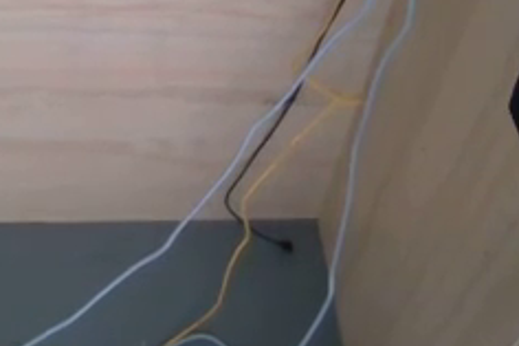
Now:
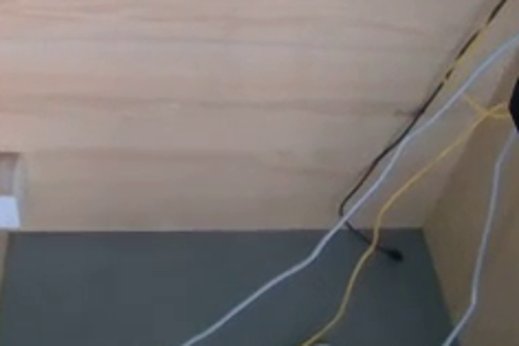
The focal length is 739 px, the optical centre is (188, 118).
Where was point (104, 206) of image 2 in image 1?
out of view
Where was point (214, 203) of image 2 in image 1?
[100, 193]
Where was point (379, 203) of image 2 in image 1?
[267, 194]
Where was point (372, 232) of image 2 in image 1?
[265, 223]
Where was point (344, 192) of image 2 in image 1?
[229, 183]
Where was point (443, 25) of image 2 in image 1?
[295, 12]
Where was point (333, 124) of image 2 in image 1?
[204, 113]
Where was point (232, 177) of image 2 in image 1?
[112, 166]
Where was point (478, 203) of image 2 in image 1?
[353, 193]
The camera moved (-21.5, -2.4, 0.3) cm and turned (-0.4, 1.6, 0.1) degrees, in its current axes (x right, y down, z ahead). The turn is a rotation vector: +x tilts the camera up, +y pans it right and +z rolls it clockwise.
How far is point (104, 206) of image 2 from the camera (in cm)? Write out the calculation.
Same point in image 1: out of view, so can't triangulate
Depth by eye ~ 116.2 cm
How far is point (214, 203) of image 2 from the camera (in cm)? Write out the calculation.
Same point in image 1: (100, 193)
Lens distortion: small
With the camera's turn undone = (100, 193) rotated by (0.4, -1.6, -0.1) degrees = (79, 188)
Parallax in x = 79 - 214 = -135 px
Pixels from centre = 79 - 188 = -109 px
Depth = (focal length * move right - pixels from centre * move ahead) / parallax = (739 * (-21.5) - (-109) * 0.3) / (-135) = (-15888.5 - (-32.7)) / (-135) = -15855.8 / (-135) = 117.5 cm
